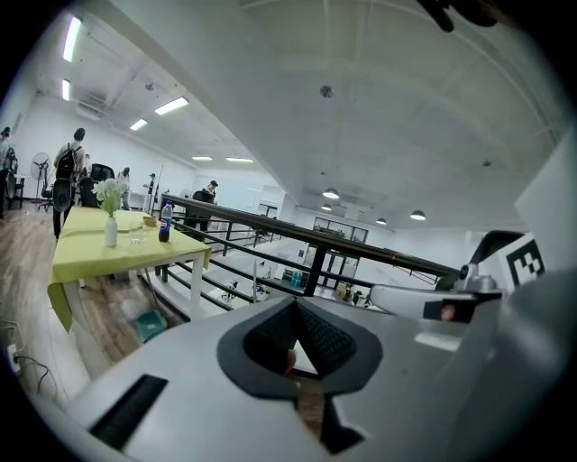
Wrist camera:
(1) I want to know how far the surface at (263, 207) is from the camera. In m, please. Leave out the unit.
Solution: 5.43
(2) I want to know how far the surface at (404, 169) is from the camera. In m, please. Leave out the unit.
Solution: 2.95
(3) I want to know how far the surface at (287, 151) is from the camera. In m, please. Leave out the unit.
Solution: 3.20
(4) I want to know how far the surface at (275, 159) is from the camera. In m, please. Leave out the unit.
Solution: 3.04
